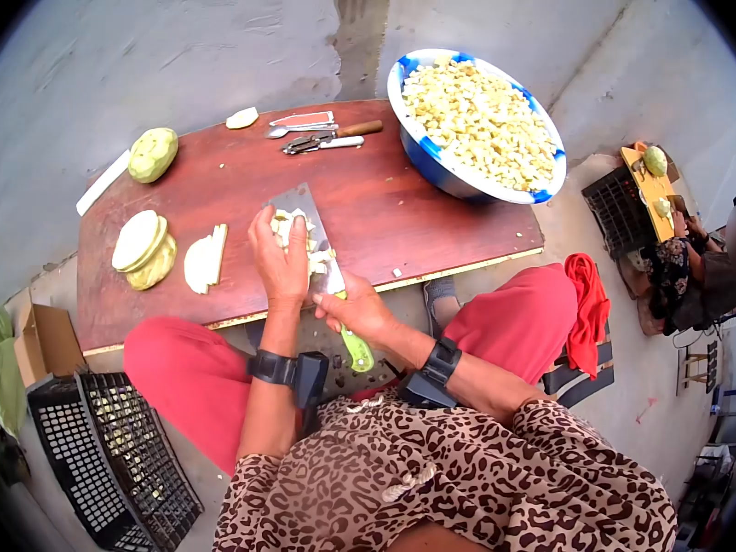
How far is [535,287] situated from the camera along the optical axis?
31.3cm

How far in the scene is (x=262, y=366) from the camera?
12.16 inches

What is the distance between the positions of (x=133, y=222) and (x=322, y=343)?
51.5cm

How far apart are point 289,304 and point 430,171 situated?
344mm

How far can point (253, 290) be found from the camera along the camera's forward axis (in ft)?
1.367

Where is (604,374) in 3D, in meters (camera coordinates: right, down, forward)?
(0.561, 0.229, 0.464)

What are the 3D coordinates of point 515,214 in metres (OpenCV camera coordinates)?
(0.311, -0.132, 0.529)

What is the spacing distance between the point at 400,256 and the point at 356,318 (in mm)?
163

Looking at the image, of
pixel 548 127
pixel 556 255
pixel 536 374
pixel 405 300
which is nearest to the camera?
pixel 536 374

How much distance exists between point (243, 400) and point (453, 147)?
0.483m

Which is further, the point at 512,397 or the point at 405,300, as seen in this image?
the point at 405,300

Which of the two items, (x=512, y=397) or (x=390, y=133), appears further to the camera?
(x=390, y=133)

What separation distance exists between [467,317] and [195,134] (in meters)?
0.619

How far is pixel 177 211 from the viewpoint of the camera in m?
0.415

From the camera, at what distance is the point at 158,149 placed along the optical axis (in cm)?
35.9

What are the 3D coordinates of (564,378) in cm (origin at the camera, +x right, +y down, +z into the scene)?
(40.4, 20.6, 44.9)

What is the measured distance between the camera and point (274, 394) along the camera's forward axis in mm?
304

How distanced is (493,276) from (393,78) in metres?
0.612

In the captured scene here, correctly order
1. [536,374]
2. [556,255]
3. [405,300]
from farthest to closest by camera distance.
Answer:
[556,255]
[405,300]
[536,374]

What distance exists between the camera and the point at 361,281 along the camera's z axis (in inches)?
14.54

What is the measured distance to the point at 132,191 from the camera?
1.325 ft

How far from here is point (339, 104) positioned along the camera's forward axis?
51.6 centimetres

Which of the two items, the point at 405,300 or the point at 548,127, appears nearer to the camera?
the point at 548,127
